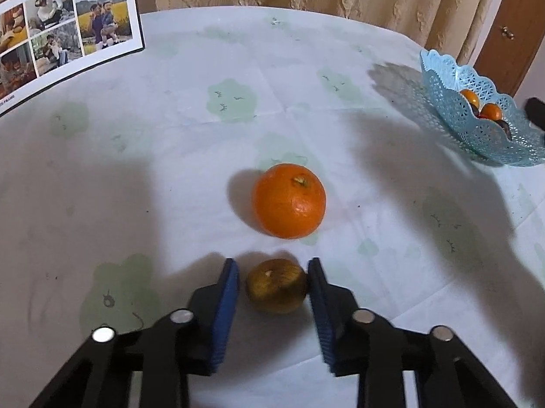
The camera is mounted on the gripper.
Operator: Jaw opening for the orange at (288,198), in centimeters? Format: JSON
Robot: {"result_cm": 3.6}
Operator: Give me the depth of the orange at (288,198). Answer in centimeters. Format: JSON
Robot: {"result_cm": 12.3}
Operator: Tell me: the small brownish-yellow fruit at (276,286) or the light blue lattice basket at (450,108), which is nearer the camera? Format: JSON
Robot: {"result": "small brownish-yellow fruit"}
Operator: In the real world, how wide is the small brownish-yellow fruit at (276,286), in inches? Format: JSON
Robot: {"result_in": 1.0}
